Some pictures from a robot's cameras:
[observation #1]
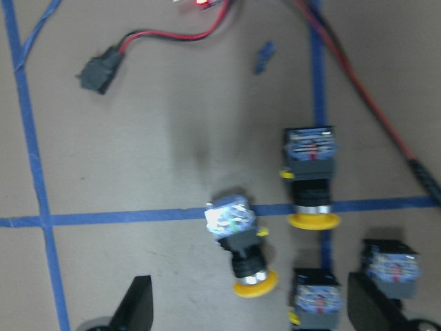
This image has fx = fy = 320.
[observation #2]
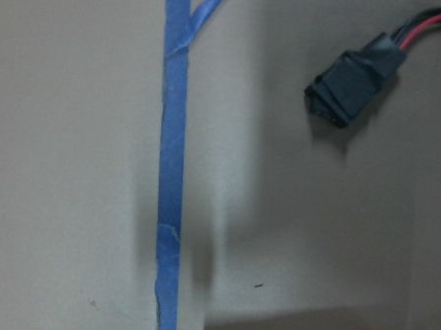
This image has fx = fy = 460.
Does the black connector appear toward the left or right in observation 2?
right
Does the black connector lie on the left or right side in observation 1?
left
